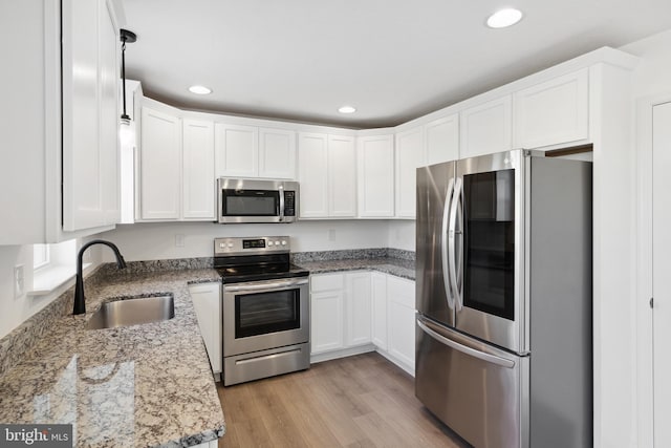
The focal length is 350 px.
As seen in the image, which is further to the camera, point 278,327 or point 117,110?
point 278,327

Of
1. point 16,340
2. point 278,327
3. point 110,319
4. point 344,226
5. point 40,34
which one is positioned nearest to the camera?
point 40,34

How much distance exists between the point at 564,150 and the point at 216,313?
274 cm

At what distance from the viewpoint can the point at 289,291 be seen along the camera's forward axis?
3.13 meters

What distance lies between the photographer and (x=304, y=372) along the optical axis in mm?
3166

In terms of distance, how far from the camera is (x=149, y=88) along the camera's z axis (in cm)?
282

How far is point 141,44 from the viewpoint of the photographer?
2053 mm

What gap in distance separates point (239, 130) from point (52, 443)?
2746mm

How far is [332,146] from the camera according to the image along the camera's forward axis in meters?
3.63

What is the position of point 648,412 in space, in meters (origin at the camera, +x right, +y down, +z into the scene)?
(1.79, 1.08, 2.01)

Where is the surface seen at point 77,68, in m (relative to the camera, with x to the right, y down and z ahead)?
(-0.58, -0.35, 0.80)

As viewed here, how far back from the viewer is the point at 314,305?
3266 millimetres

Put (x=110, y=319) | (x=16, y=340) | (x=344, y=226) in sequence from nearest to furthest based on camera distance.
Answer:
(x=16, y=340) < (x=110, y=319) < (x=344, y=226)

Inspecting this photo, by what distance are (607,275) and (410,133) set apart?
199cm

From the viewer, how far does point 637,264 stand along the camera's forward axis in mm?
2029

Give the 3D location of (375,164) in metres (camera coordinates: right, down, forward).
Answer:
(0.42, -0.62, 3.67)

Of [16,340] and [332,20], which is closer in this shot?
[16,340]

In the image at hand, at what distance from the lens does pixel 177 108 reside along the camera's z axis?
3.10 meters

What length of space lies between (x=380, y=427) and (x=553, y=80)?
2.43 metres

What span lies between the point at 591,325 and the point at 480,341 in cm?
61

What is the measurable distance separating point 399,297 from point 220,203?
5.87ft

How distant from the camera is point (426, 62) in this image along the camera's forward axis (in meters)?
2.30

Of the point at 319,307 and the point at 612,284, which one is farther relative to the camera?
the point at 319,307
